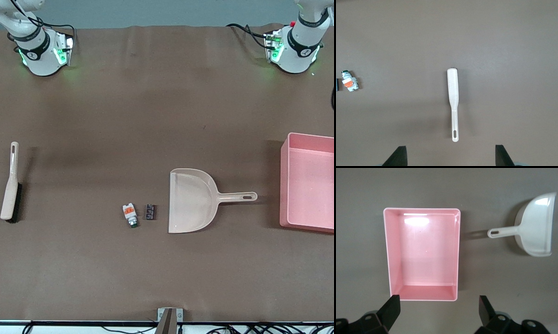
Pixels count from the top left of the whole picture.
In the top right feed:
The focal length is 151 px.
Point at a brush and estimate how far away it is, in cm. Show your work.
Location: (453, 104)
Endpoints: (452, 68), (456, 141)
Size in pixels = √((456 - 452)² + (141 - 68)²) = 73 px
True size ≈ 27.4 cm
Depth = focal length × true size / size in pixels = 151 × 27.4 / 73 = 56.7 cm
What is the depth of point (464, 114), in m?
0.629
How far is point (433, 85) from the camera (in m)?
0.618
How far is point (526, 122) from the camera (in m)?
0.632
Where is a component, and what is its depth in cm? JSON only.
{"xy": [348, 82], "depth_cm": 58.8}
